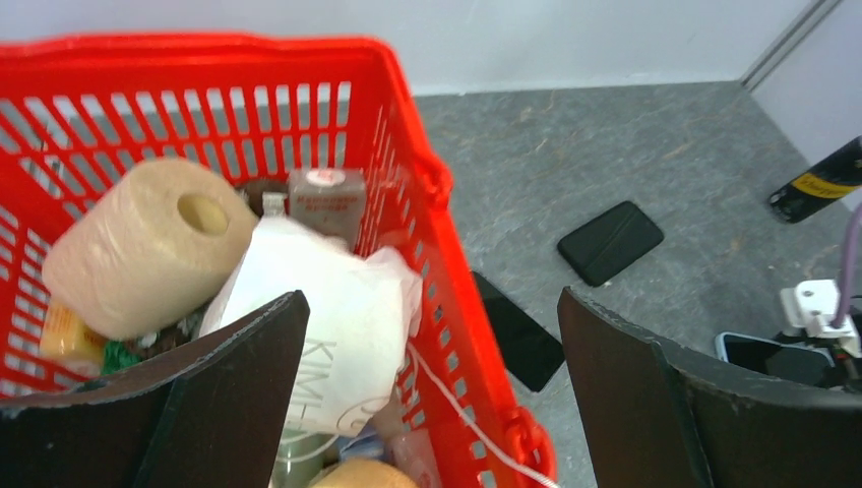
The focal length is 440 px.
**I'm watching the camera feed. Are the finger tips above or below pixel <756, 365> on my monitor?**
In the picture, the finger tips are above pixel <756, 365>.

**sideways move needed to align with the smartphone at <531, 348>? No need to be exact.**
I'd say 10 cm right.

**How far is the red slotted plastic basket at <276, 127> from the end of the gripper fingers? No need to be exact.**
About 27 cm.

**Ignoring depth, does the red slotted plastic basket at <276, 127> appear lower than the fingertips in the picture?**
No.

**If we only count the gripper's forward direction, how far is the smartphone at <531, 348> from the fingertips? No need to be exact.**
14 cm or so.

